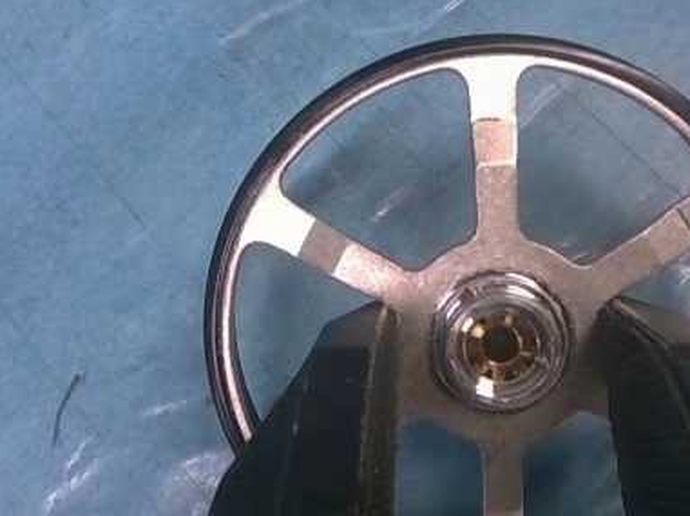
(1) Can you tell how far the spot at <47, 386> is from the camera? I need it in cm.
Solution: 13.1
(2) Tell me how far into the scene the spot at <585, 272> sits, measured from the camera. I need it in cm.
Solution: 10.4
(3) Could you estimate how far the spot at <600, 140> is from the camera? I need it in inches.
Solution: 4.8
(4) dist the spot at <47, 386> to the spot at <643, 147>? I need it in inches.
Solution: 4.5
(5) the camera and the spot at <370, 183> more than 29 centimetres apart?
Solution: no
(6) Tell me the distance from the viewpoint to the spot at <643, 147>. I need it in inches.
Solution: 4.8
